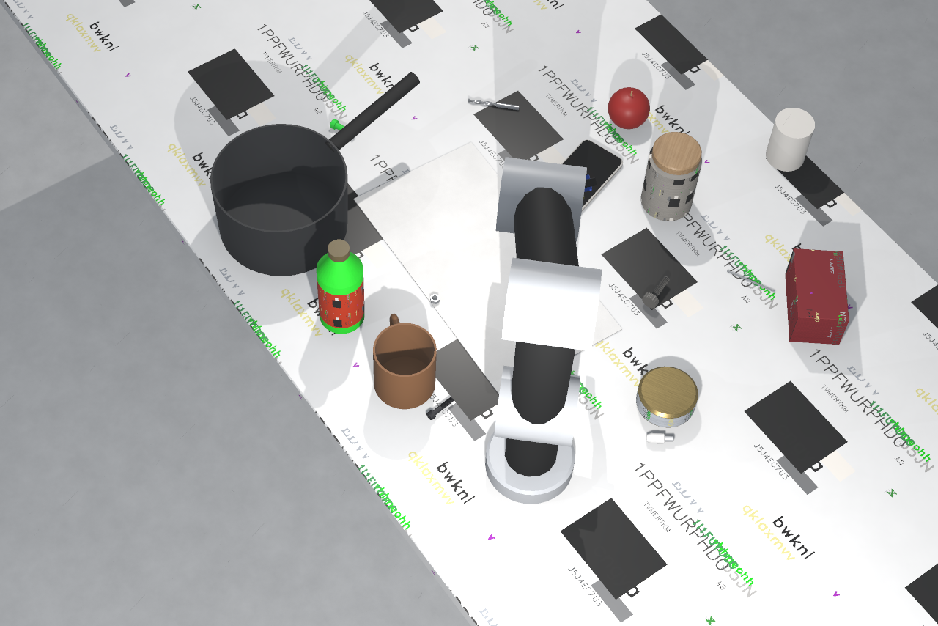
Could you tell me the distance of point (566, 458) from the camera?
2.290m

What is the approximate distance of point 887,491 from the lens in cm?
231.9

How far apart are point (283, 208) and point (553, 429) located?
2.101 ft

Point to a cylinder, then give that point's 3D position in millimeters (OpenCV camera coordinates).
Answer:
(790, 139), at (493, -266, 2559)

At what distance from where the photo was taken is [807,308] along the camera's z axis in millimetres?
2401

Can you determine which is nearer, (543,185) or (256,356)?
(543,185)

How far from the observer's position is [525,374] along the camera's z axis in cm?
200.5

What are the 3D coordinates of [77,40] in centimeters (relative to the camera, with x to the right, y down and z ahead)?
(-63.8, -44.4, 272.0)

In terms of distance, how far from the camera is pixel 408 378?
2.294 metres

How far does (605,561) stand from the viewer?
88.42 inches

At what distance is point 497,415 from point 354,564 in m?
0.998

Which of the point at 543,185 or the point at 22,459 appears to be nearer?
the point at 543,185

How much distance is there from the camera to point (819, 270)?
2439mm

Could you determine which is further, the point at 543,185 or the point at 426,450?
the point at 426,450

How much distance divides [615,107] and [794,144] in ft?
0.927

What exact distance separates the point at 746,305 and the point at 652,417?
0.258m

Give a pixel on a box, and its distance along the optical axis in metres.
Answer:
(816, 296), 2.413 metres

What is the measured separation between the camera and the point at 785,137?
2.561 metres

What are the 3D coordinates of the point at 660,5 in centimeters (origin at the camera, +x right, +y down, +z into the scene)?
(44.1, -70.7, 384.0)
